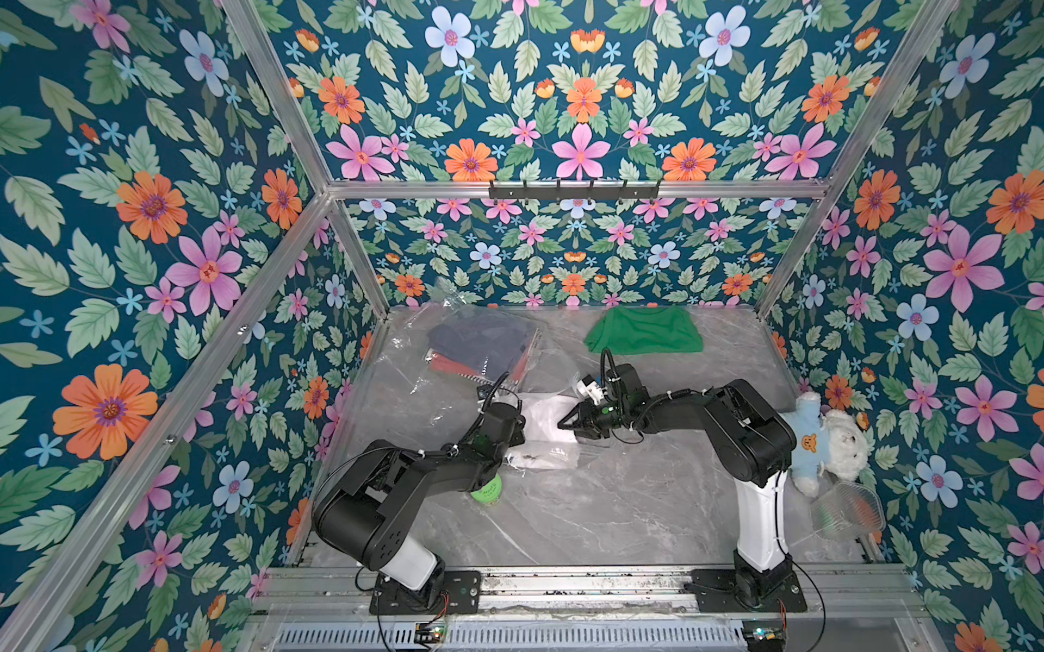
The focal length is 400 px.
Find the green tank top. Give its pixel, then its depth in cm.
(621, 333), 113.1 cm
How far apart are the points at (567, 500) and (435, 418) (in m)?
0.376
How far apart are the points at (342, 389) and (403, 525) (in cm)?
71.3
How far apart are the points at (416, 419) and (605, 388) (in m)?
0.475
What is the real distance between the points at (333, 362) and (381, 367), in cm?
11.7
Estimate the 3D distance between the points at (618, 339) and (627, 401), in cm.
33.7
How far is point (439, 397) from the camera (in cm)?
103.0
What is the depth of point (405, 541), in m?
0.492
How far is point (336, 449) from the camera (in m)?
0.992
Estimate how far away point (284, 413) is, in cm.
83.8
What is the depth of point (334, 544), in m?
0.451
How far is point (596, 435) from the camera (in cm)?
90.1
